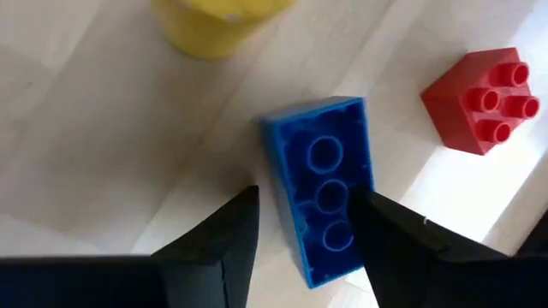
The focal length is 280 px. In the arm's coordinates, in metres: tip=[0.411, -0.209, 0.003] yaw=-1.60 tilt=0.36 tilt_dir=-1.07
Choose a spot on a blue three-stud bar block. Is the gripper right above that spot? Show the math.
Blue three-stud bar block: at (324, 192)
Where the gripper would land: (300, 201)
Gap right in the image ≈ 0.004 m
Gap up in the image ≈ 0.008 m
Image right, in the arm's axes = (cos(yaw), sin(yaw)) = (cos(-1.60), sin(-1.60)) = (-0.029, -1.000)
Image up, in the arm's axes = (-sin(yaw), cos(yaw)) = (1.000, -0.029)
Move = gap right · image right + gap up · image up = 0.004 · (-0.029, -1.000) + 0.008 · (1.000, -0.029) = (0.008, -0.004) m
Goal = tip + move = (0.411, -0.209) + (0.008, -0.004) = (0.419, -0.213) m
Length of the move = √(0.008² + (-0.004)²) = 0.009 m
Lined up (within 0.02 m)? 0.009 < 0.02, so yes
